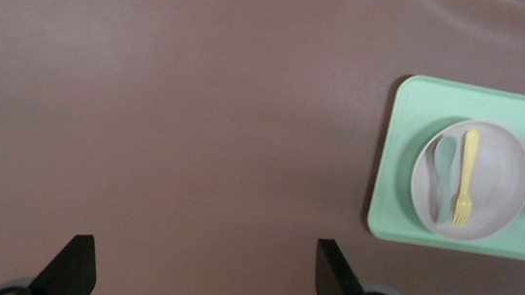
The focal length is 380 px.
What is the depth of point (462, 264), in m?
0.626
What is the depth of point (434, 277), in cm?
62.5
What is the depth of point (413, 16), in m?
0.575
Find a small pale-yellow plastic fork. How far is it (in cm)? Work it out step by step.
Pixel: (471, 138)
Opposite edges: (460, 225), (474, 128)
Size in pixels = √((474 − 460)² + (225 − 128)²) = 98 px
Physical size ≈ 15.7 cm
Distance from the camera = focal length × physical size ÷ size in pixels = 380 × 15.7 ÷ 98 = 60.9 cm
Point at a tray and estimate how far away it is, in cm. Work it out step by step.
Pixel: (430, 103)
Opposite edges: (450, 249), (474, 86)
Size in pixels = √((474 − 450)² + (249 − 86)²) = 165 px
Physical size ≈ 27.0 cm
Distance from the camera = focal length × physical size ÷ size in pixels = 380 × 27.0 ÷ 165 = 62.2 cm
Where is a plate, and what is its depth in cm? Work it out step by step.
Pixel: (503, 169)
Opposite edges: (471, 120), (471, 240)
Size in pixels = 240 − 120 = 120 px
Physical size ≈ 19.3 cm
Distance from the camera = focal length × physical size ÷ size in pixels = 380 × 19.3 ÷ 120 = 61.1 cm
